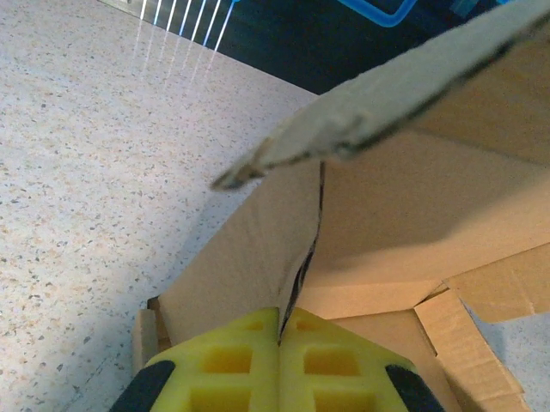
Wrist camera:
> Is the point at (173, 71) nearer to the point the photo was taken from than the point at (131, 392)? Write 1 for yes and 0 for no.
0
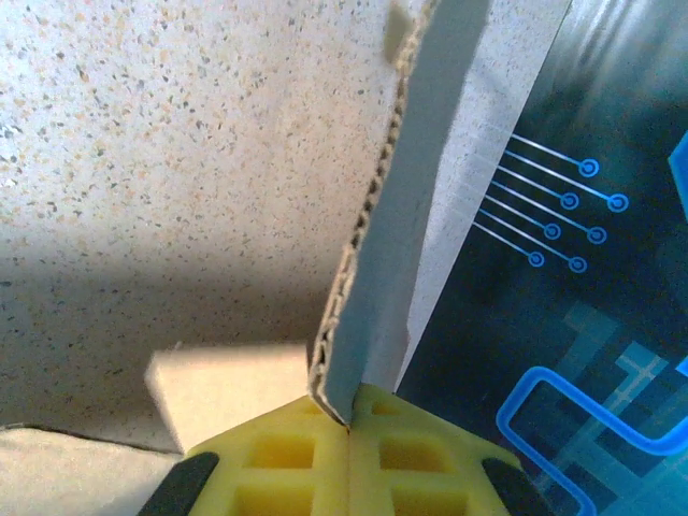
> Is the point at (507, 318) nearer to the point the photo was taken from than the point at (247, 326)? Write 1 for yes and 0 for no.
0
